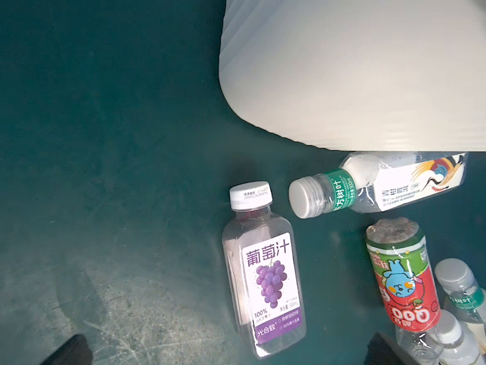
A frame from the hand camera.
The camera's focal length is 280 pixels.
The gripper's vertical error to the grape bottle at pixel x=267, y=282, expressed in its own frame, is 0.117 m down.
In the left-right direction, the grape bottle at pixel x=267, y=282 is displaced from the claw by 0.037 m right.
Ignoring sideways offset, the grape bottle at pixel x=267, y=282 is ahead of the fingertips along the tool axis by 0.131 m.
